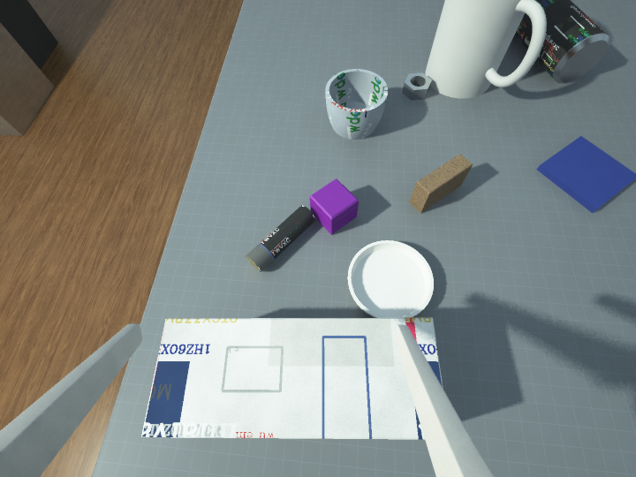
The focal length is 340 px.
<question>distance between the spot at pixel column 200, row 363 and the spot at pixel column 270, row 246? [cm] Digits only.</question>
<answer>10.7</answer>
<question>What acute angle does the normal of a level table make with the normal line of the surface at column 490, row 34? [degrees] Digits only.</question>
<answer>90</answer>
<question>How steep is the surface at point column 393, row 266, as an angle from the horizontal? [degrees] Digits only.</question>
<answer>0</answer>
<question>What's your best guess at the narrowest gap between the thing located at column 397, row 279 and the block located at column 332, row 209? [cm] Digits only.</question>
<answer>3.0</answer>
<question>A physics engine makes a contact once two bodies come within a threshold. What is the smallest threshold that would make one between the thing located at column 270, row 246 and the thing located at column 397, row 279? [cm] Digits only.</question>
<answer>4.8</answer>
